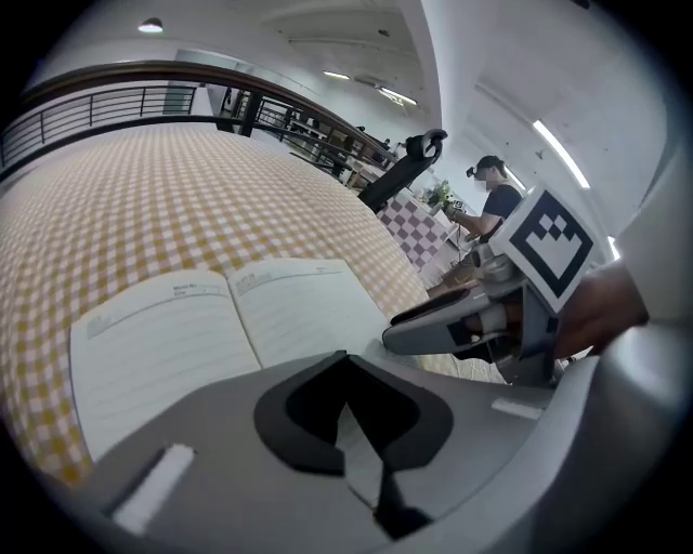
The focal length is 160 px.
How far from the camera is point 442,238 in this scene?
116.1cm

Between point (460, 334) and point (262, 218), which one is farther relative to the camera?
point (262, 218)

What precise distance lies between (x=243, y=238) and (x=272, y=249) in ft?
0.116

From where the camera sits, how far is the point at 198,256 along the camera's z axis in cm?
12.2

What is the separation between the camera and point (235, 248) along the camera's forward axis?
0.150 meters

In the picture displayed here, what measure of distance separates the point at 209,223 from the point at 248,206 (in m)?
0.066

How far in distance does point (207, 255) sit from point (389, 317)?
21.4 cm

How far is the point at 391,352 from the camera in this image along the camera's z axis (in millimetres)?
168

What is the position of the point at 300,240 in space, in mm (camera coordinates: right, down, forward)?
(-61, -46, 207)

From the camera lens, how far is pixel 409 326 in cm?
15.0

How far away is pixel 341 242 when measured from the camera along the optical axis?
0.255 metres

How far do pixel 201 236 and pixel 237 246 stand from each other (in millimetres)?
41

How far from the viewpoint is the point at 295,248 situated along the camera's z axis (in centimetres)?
19.4

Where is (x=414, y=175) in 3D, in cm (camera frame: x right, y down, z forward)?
(35.5, -52.9, 75.1)

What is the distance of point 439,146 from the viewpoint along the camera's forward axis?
0.646 metres

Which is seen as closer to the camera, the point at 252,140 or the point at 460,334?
the point at 460,334

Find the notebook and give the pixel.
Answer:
(217, 330)
